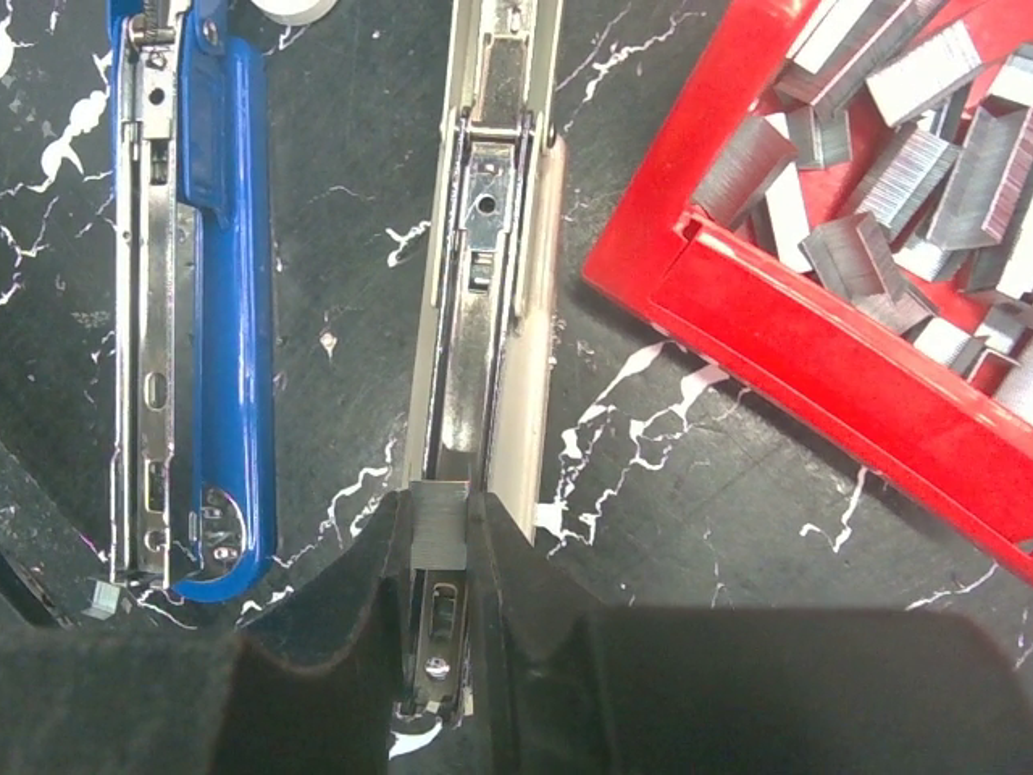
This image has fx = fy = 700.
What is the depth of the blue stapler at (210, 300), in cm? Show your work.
Real size ~ 3.9 cm
Edges: (116, 301), (270, 300)
Size in pixels = sqrt((270 - 116)**2 + (301 - 300)**2) = 154 px
Distance = focal length * real size / size in pixels = 700 * 3.9 / 154 = 17.7 cm
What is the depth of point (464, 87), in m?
0.163
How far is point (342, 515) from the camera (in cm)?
19.4
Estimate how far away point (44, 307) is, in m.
0.205
